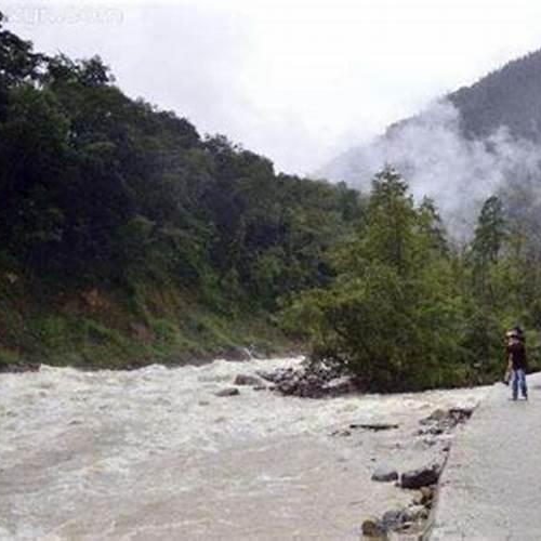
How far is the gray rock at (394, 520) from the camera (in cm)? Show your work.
Endpoints: (380, 518), (408, 518)
Actual size ≈ 37.5 cm
Size in pixels = 408 − 380 = 28 px
Focal length ≈ 910 px
Depth = focal length × actual size / size in pixels = 910 × 37.5 / 28 = 1218.8 cm
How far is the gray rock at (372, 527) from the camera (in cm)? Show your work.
Endpoints: (360, 529), (387, 529)
Actual size ≈ 35.6 cm
Size in pixels = 387 − 360 = 27 px
Depth = focal length × actual size / size in pixels = 910 × 35.6 / 27 = 1199.9 cm
